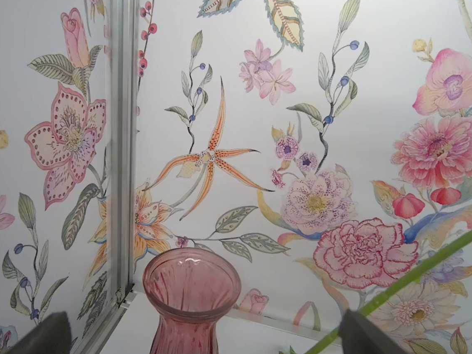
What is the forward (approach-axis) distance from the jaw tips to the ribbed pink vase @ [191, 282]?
approx. 16.7 cm

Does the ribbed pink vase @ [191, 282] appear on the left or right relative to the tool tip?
left

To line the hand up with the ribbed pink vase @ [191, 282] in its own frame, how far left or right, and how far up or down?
1.6 cm to the left, then 16.0 cm down

